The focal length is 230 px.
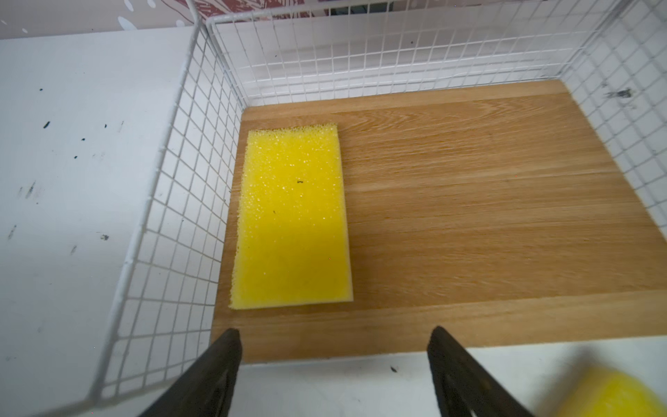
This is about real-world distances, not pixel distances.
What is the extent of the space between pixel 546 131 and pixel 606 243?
0.087 m

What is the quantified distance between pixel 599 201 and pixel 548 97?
9.4cm

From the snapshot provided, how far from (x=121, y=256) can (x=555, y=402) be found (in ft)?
0.991

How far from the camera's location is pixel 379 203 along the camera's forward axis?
0.171m

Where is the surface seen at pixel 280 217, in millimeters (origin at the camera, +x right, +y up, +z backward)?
(-33, -8, -148)

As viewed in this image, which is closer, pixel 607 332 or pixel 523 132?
pixel 607 332

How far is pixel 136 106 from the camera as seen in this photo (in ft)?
0.807

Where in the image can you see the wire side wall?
(187, 187)

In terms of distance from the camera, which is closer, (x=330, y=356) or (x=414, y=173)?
(x=330, y=356)

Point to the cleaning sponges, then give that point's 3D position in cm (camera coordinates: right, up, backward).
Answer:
[291, 217], at (-2.5, -0.8, -14.8)

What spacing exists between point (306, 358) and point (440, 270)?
3.81 inches

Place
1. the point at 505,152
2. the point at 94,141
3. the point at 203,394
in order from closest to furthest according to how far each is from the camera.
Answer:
the point at 203,394, the point at 505,152, the point at 94,141

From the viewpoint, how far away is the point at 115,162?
218 mm

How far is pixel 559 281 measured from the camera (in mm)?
143

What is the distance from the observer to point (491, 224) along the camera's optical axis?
160mm

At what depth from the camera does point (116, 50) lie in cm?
28.6

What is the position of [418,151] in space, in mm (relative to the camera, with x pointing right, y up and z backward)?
(69, 39, -187)

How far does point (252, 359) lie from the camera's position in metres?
0.138

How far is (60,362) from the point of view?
154 mm
